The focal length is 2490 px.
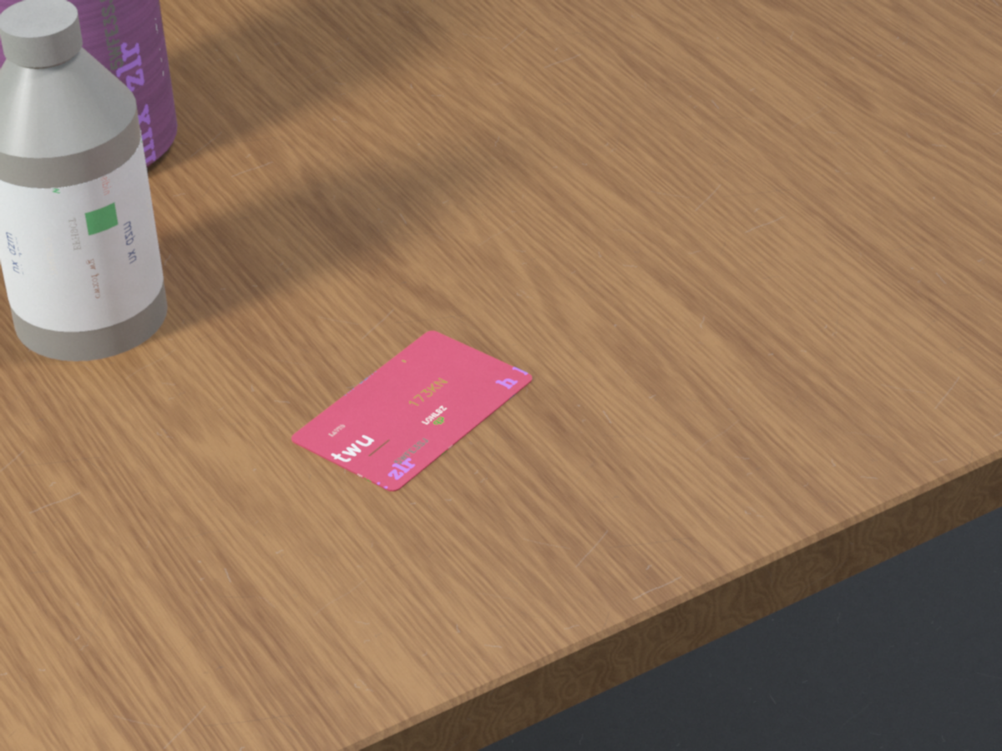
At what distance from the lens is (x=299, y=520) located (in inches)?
36.33

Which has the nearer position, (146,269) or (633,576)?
(633,576)

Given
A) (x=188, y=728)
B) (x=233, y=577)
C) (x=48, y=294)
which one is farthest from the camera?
(x=48, y=294)

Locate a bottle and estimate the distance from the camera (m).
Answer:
(73, 194), 0.956 m

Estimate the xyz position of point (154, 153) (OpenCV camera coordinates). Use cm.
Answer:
(-15.4, -9.9, 110.7)

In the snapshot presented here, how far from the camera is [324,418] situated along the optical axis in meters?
0.97

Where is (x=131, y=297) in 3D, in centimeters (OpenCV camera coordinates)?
(-14.8, -3.1, 99.7)

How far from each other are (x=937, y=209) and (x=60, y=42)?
379mm

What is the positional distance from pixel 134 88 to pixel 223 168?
5.8cm

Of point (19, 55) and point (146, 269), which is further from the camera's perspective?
point (146, 269)

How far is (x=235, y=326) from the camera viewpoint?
101.9 centimetres

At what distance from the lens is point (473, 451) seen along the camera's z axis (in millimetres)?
950

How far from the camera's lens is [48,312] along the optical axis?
99.2cm

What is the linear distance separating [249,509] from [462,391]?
0.336ft

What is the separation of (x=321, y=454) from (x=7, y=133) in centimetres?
17.1

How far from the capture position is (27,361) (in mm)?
1006

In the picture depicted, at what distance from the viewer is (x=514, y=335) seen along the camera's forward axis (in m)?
1.01

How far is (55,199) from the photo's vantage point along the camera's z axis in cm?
95.6
